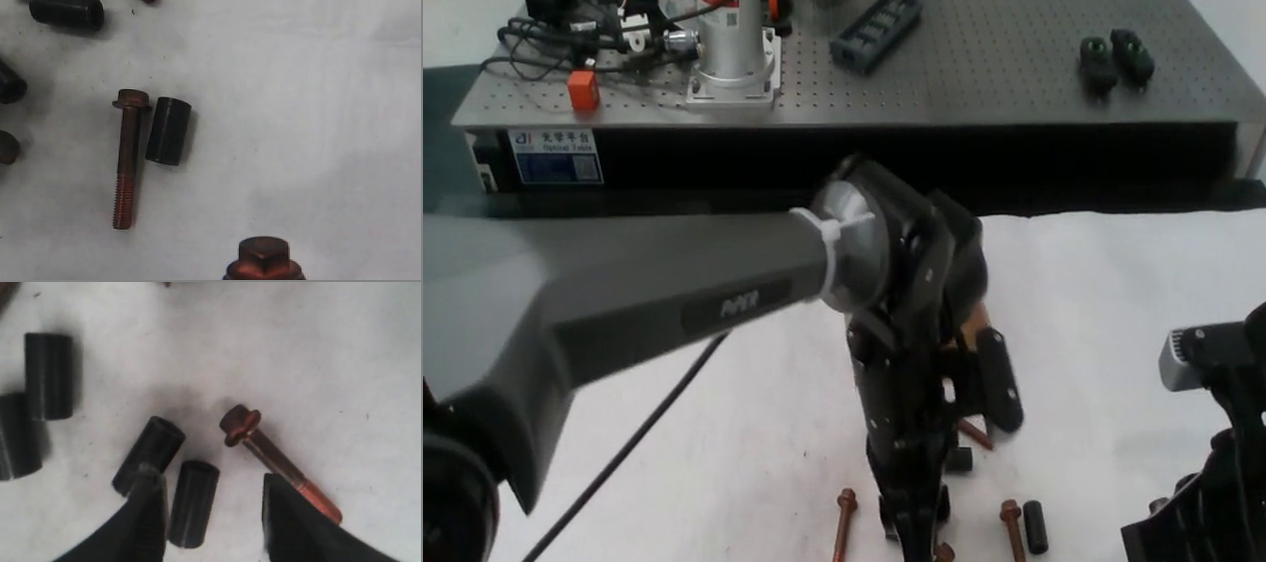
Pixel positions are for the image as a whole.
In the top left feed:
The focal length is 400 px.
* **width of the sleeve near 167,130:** 1.6 centimetres
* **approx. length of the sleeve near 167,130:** 3.2 centimetres
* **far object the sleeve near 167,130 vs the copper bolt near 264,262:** The sleeve
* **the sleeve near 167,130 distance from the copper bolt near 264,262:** 12.1 centimetres
